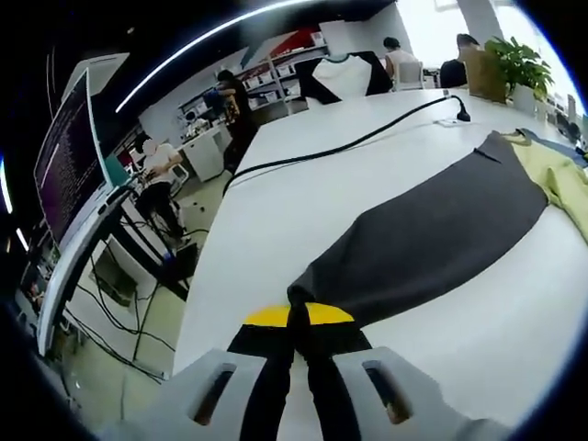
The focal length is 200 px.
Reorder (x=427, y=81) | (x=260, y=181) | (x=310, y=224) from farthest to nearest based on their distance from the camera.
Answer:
(x=427, y=81)
(x=260, y=181)
(x=310, y=224)

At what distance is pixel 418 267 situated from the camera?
0.112 metres

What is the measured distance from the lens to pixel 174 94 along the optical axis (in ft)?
12.302

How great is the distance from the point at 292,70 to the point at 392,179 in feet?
15.893

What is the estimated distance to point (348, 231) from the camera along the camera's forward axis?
161 mm

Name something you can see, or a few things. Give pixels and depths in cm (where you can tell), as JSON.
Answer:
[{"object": "pale yellow body panel", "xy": [560, 179]}, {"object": "dark grey sleeve", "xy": [432, 234], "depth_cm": 12.6}, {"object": "black cable", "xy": [347, 145]}, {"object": "monitor", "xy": [69, 156]}]

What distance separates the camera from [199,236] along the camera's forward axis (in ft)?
5.493

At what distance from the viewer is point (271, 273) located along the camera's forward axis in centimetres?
15.4

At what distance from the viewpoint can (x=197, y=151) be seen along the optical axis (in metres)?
2.636

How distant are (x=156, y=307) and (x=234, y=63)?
5.277 m

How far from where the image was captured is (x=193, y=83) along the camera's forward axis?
3666mm

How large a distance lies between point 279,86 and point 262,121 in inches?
40.50

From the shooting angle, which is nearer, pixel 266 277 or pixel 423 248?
pixel 423 248

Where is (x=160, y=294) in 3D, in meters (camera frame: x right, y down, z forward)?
(-1.228, 0.674, 1.268)

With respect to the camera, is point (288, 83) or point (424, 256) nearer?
point (424, 256)

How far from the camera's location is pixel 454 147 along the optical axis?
21.0 centimetres

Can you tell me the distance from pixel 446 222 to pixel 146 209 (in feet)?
6.917

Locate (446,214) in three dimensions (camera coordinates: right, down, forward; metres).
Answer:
(0.128, -0.003, 0.133)
